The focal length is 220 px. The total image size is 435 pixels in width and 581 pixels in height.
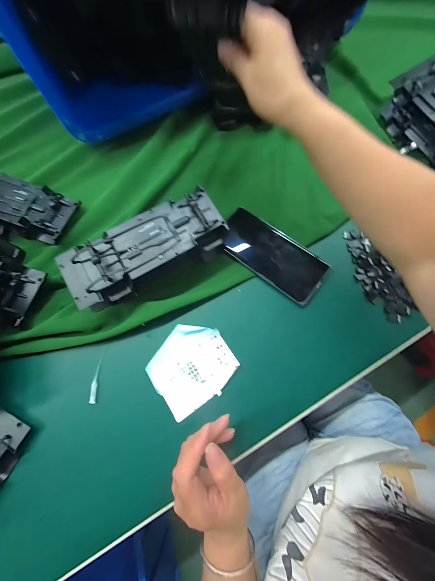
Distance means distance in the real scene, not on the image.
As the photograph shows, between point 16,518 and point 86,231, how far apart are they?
14.57 inches

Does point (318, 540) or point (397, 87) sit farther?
point (397, 87)

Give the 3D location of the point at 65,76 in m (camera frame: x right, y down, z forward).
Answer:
(-0.227, -0.320, 0.325)

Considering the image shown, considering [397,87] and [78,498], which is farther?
[397,87]

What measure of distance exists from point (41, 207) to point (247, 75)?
0.315m

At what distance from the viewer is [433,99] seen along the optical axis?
0.326 meters

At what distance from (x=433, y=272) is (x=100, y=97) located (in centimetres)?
51.0

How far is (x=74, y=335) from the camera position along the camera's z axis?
0.280m

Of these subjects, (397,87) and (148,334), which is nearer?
(148,334)

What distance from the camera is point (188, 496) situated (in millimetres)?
170

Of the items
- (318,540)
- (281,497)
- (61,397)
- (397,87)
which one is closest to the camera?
(318,540)

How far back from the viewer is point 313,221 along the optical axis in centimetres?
32.8

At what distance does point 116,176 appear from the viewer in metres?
0.368

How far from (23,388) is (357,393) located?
0.495m

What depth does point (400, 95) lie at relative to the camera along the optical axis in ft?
1.167

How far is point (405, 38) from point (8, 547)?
47.51 inches

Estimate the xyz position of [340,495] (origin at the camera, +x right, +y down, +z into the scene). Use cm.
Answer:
(12.1, 20.3, 21.5)

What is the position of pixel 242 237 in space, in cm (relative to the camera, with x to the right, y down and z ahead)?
(3.8, -7.9, 32.1)

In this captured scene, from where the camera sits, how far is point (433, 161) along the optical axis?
33.4 cm

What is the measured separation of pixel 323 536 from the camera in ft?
0.685

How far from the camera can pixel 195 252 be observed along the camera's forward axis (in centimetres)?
30.0

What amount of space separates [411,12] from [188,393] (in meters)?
0.954

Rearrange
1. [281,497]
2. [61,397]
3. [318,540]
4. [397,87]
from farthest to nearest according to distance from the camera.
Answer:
1. [397,87]
2. [281,497]
3. [61,397]
4. [318,540]
